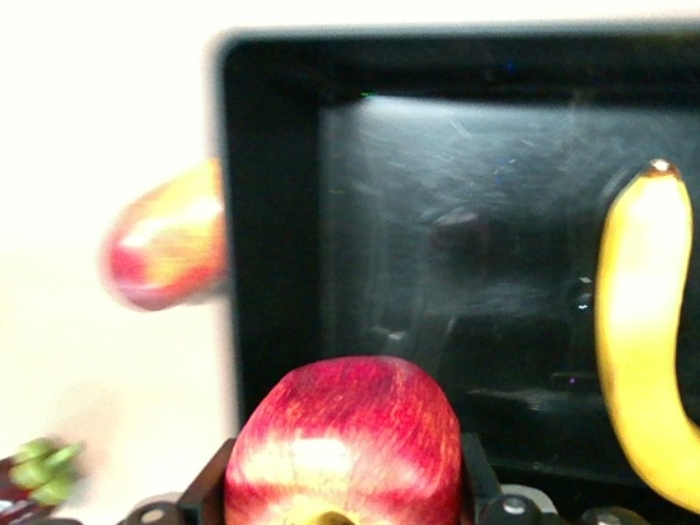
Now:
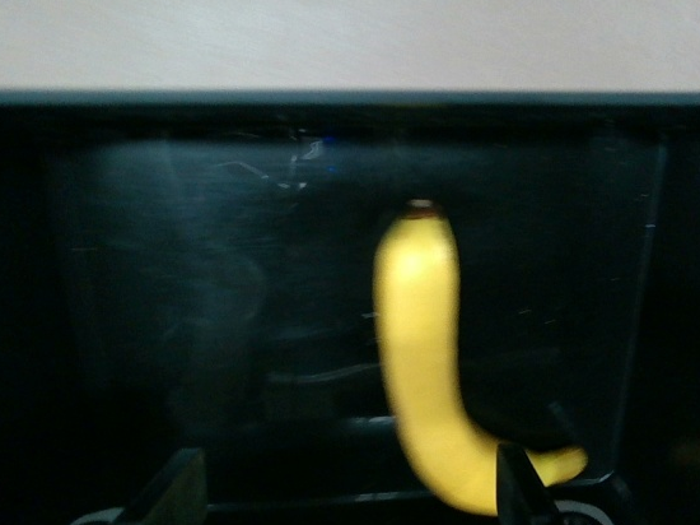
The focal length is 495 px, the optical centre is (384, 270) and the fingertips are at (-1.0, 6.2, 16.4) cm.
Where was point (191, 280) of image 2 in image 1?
[419, 228]
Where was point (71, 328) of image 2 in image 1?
[318, 257]
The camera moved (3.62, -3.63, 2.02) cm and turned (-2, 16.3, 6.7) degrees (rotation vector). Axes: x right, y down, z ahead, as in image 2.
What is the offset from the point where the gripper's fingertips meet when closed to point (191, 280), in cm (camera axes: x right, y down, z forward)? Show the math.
In image 1: (419, 228)
Lens distortion: small
With the camera's turn undone = (419, 228) rotated by (2, -16.3, -6.7) degrees = (270, 214)
Shift in x = 270 - 191 = 79 px
Pixels from centre = 270 - 384 = -114 px
Depth = (focal length * move right - pixels from centre * move ahead) / shift = (495 * 3.62 - (-114) * 2.02) / 79 = (1791.9 - (-230.28)) / 79 = 2022.18 / 79 = 25.6 cm
Right of the camera = (x - centre x) * depth / focal length = (191 - 384) * 25.6 / 495 = -10.0 cm
Down from the camera = (y - centre y) * depth / focal length = (280 - 270) * 25.6 / 495 = 0.5 cm
From the fingertips = (right, down, depth) - fingertips = (-10.0, 0.5, 25.6) - (-1.0, 6.2, 16.4) = (-9.0, -5.7, 9.2) cm
Between the fingers? no
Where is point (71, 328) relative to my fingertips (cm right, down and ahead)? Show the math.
In image 1: (318, 257)
Lens distortion: small
With the camera's turn undone = (318, 257) rotated by (2, -16.3, -6.7) degrees = (163, 255)
Shift in x = 163 - 71 = 92 px
Pixels from centre = 163 - 384 = -221 px
Depth = (focal length * move right - pixels from centre * move ahead) / shift = (495 * 3.62 - (-221) * 2.02) / 92 = (1791.9 - (-446.42)) / 92 = 2238.32 / 92 = 24.3 cm
Right of the camera = (x - centre x) * depth / focal length = (71 - 384) * 24.3 / 495 = -15.4 cm
Down from the camera = (y - centre y) * depth / focal length = (328 - 270) * 24.3 / 495 = 2.8 cm
From the fingertips = (right, down, depth) - fingertips = (-15.4, 2.8, 24.3) - (-1.0, 6.2, 16.4) = (-14.4, -3.4, 7.9) cm
Between the fingers? no
